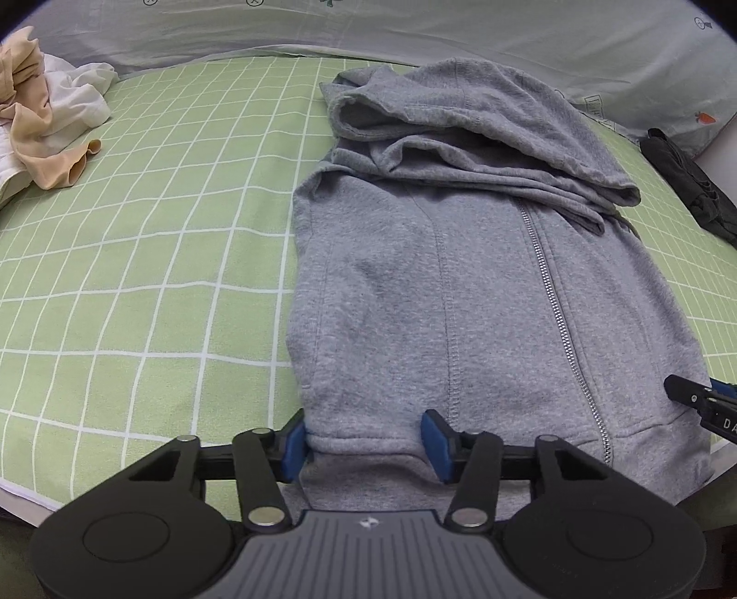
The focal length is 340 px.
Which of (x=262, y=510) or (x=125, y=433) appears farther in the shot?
(x=125, y=433)

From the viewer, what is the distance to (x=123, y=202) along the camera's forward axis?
0.223 metres

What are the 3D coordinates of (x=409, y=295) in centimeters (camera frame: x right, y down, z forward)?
(2.2, -2.2, 18.1)

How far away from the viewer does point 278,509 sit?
2.48 inches

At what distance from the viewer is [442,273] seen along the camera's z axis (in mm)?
194

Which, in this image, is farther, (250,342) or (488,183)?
(488,183)

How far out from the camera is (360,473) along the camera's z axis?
0.134 m

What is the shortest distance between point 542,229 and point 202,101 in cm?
41.5

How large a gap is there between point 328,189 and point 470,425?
18.6 cm

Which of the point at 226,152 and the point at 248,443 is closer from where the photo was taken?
the point at 248,443

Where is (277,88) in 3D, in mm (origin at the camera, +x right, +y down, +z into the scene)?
(-115, -318, 345)

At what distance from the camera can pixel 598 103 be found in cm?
47.6

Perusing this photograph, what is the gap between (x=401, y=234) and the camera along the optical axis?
196mm

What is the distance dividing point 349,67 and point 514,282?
17.68 inches

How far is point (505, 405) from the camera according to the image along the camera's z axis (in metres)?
0.166

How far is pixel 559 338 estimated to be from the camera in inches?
7.78

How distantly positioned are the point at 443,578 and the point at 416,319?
139mm

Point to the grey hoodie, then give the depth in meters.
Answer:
(483,295), 0.195 meters

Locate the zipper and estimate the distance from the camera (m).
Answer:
(559,317), 0.207 m
